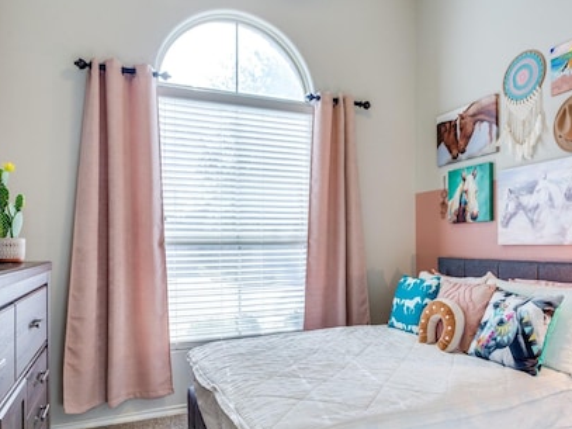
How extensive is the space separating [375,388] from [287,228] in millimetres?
1881

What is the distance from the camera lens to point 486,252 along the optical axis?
3.00m

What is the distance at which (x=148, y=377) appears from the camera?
288cm

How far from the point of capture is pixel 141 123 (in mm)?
2949

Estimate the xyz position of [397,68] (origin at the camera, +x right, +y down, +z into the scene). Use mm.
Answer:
(992, -1286, 3814)

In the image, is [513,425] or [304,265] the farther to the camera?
[304,265]

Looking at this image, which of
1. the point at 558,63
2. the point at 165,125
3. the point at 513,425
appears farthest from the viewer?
the point at 165,125

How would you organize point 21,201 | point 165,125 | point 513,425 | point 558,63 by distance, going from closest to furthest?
1. point 513,425
2. point 21,201
3. point 558,63
4. point 165,125

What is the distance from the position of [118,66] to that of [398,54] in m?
2.33

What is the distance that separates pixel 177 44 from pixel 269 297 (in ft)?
6.61

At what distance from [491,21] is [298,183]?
184 centimetres

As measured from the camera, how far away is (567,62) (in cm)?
250

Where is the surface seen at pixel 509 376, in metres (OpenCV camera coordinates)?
(1.00, 0.72, 1.81)

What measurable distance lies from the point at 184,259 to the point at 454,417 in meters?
2.17

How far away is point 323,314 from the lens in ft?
10.9

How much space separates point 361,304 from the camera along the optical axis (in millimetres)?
3407

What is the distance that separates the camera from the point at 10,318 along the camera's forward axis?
1356 millimetres

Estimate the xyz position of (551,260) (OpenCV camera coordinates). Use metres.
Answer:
(1.64, 0.29, 2.52)

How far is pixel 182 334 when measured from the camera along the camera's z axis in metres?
3.11

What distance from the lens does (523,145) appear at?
9.05ft

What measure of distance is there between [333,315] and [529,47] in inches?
91.3

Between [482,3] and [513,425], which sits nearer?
[513,425]

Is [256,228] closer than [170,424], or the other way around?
[170,424]
